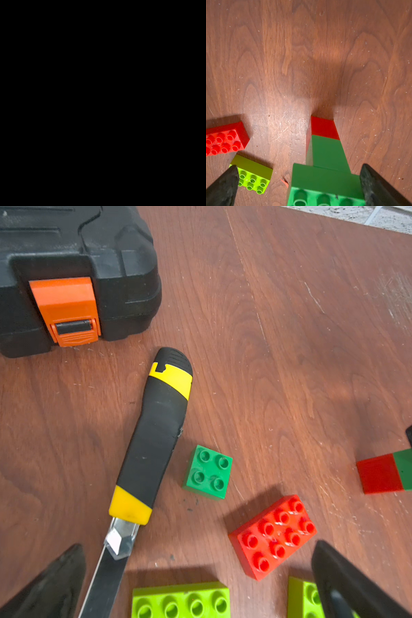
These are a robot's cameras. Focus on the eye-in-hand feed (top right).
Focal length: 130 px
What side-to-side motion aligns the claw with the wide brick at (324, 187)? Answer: 1.6 centimeters to the right, more or less.
